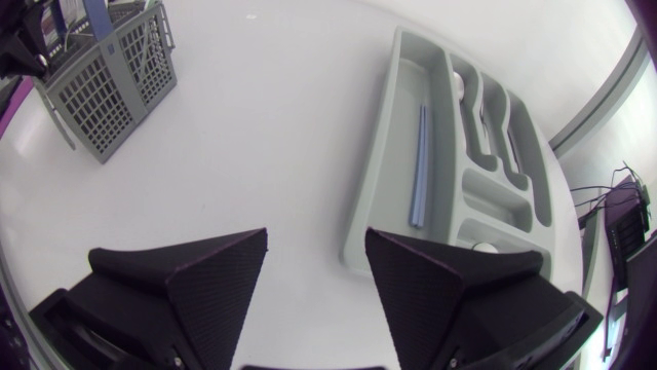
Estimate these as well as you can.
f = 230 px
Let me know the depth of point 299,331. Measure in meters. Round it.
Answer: Somewhere near 0.14 m.
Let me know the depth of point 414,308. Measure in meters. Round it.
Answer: Somewhere near 0.07 m.
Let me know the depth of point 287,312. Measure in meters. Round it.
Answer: Somewhere near 0.15 m.
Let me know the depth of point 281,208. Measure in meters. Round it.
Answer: Somewhere near 0.19 m.
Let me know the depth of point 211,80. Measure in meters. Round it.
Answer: Somewhere near 0.25 m.
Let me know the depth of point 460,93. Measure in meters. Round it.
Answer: Somewhere near 0.31 m.
